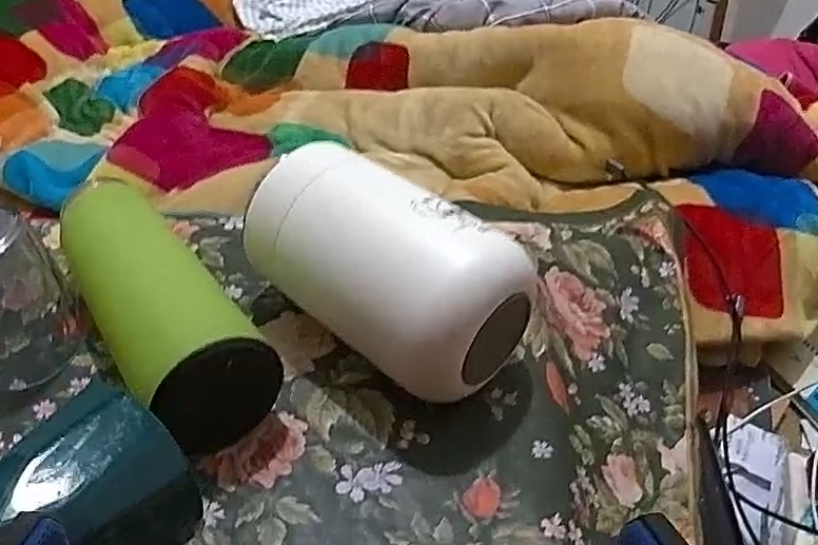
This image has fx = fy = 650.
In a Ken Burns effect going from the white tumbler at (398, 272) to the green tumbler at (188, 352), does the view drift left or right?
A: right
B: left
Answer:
B: left
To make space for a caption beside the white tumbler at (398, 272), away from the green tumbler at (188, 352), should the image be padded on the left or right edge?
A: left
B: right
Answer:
B: right
